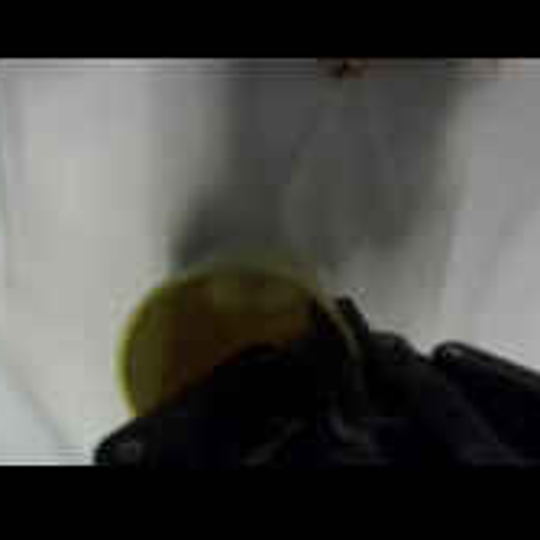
Measured point to point, the small plain yellow plastic cup at (211, 337) and the point at (147, 88) are 120 millimeters apart.
The camera sees the small plain yellow plastic cup at (211, 337) at a depth of 181 millimeters.
Of the point at (147, 88) and the point at (95, 431), the more remote from the camera is the point at (95, 431).
From the point at (312, 227) to the point at (82, 302) it is 130 millimeters.
